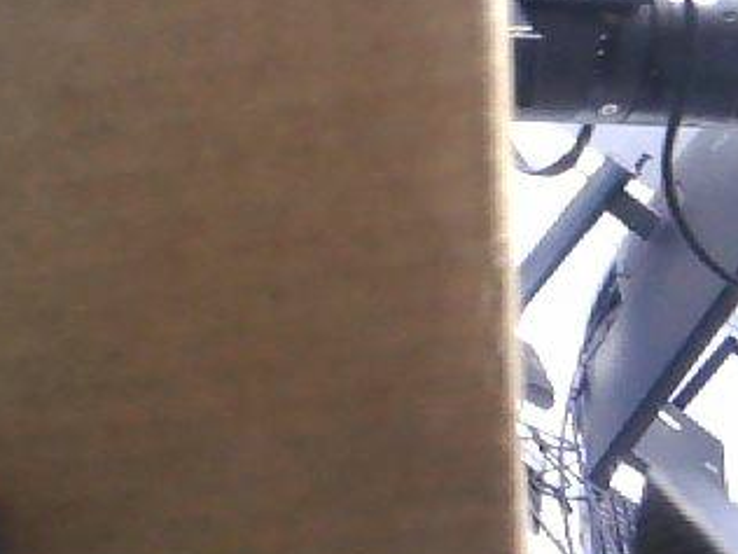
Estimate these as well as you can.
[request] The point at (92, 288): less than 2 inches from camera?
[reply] No
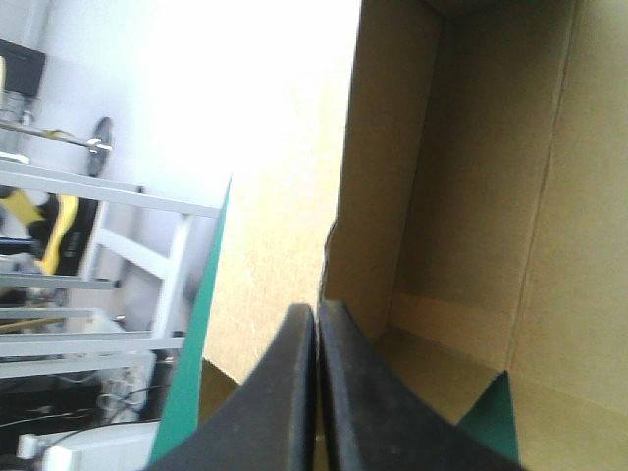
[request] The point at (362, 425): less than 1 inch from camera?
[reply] No
